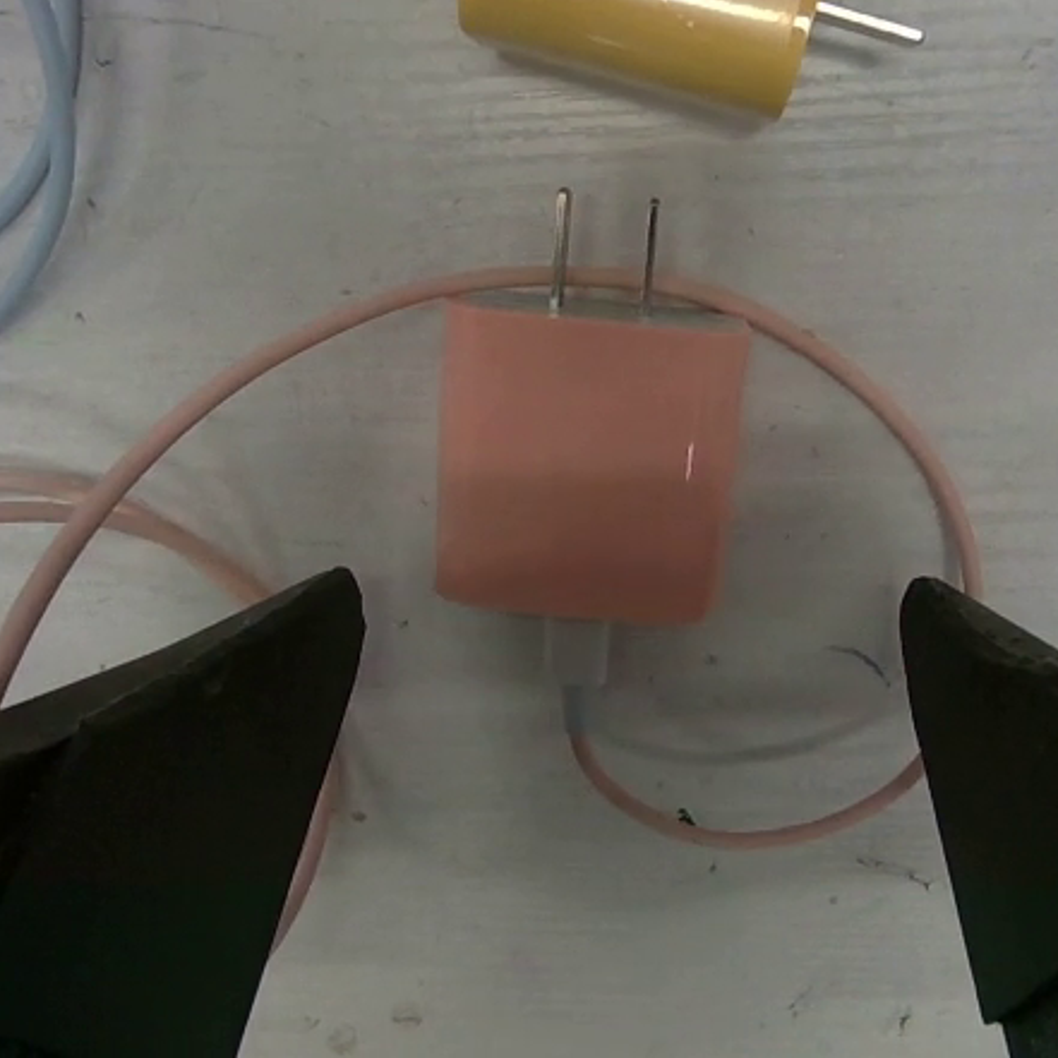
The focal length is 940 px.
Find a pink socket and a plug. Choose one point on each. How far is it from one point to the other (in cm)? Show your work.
Pink socket: pixel (588, 435), depth ≈ 12.6 cm
Plug: pixel (696, 1), depth ≈ 10.8 cm
Offset across the image ≈ 5.1 cm
Depth offset = 12.6 − 10.8 = 1.8 cm
Distance = √(offset across the image² + depth offset²) = √(5.1² + 1.8²) = 5.4 cm
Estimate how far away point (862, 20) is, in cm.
13.3
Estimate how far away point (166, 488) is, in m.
0.155
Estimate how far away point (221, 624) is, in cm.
12.0
